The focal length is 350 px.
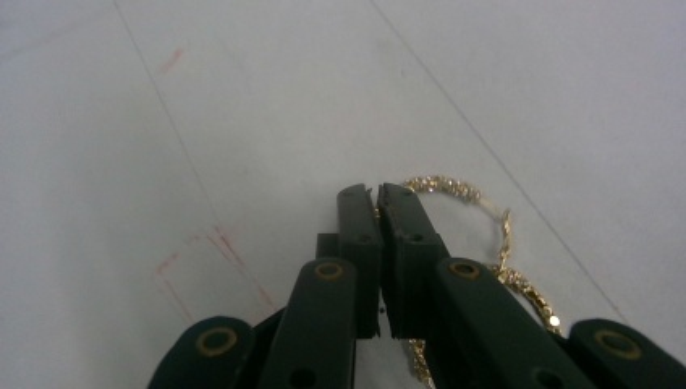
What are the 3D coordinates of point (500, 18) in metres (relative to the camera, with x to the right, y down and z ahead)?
(0.060, -0.067, 0.133)

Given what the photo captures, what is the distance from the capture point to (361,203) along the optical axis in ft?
0.30

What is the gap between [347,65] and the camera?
13.1 cm

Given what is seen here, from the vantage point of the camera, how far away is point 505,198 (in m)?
0.11

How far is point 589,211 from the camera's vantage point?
0.11 m

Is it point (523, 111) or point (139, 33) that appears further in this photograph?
point (139, 33)

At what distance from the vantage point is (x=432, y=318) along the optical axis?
7.4 cm

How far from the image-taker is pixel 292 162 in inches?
4.78

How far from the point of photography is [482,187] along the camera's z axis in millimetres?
114

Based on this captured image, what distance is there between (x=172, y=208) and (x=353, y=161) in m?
0.06

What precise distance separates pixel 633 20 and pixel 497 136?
0.235ft

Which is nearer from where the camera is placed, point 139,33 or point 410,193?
point 410,193

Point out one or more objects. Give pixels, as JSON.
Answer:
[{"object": "fine beaded chain", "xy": [507, 234]}]

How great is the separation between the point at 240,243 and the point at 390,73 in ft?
0.26

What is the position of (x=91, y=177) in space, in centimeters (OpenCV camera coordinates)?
(-9.0, -0.6, 12.5)

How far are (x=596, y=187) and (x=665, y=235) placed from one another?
0.02m

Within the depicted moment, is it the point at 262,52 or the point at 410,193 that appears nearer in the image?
the point at 410,193

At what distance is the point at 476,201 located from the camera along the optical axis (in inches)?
4.45
